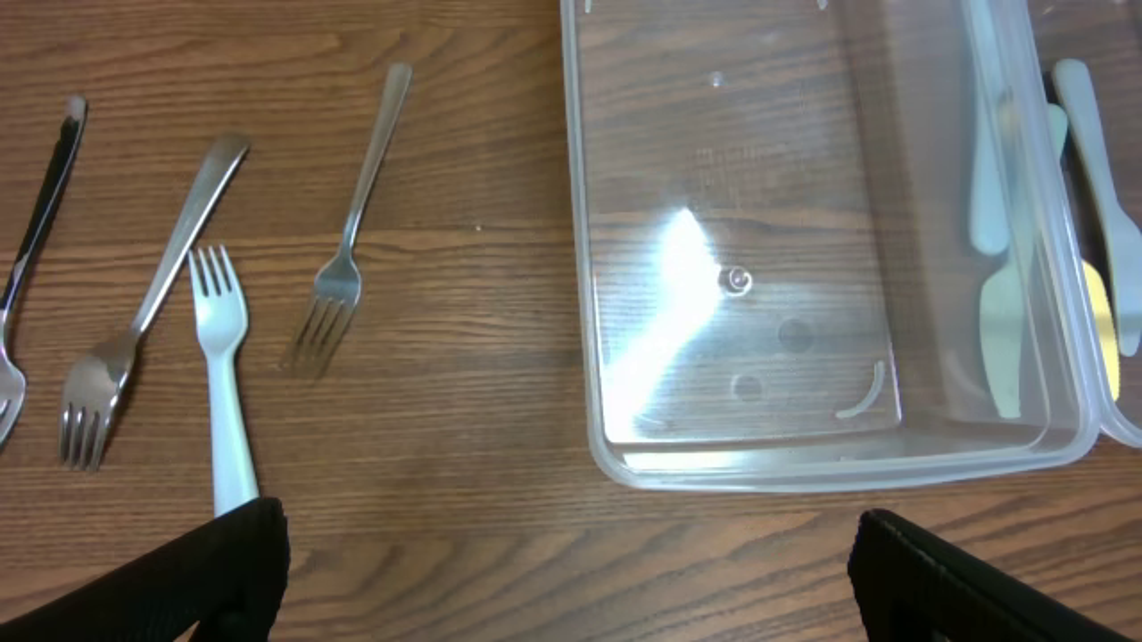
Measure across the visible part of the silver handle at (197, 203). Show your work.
Physical span ≈ 11.2 cm
Endpoints: (132, 322), (236, 135)
Span in the image = sqrt((236 - 132)^2 + (322 - 135)^2) = 214 px
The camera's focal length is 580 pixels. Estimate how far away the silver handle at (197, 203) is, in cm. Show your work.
Distance = focal length * physical span / span in the image = 580 * 11.2 / 214 = 30.4 cm
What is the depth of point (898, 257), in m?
0.318
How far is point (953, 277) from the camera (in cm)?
31.7
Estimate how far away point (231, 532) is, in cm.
8.0
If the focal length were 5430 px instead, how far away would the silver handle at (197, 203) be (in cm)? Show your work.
Distance = focal length * physical span / span in the image = 5430 * 11.2 / 214 = 284.2 cm
